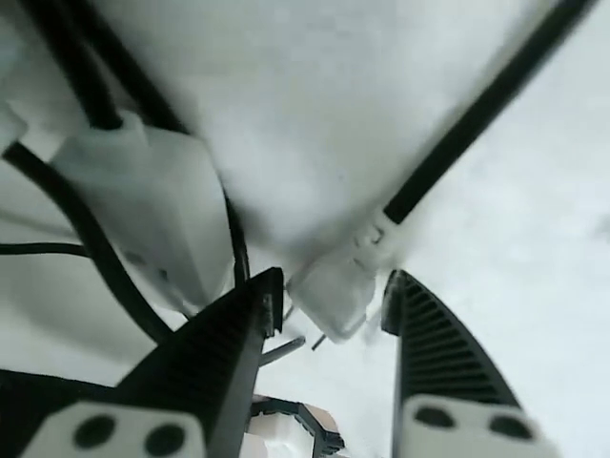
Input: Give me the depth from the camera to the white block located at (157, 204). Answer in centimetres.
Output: roughly 8.4 cm
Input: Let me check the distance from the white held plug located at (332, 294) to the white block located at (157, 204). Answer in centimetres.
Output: roughly 5.4 cm
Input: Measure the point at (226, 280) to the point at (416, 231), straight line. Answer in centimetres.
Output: roughly 5.2 cm
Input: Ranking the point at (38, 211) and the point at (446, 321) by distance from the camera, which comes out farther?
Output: the point at (38, 211)
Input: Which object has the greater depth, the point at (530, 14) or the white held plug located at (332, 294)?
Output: the white held plug located at (332, 294)
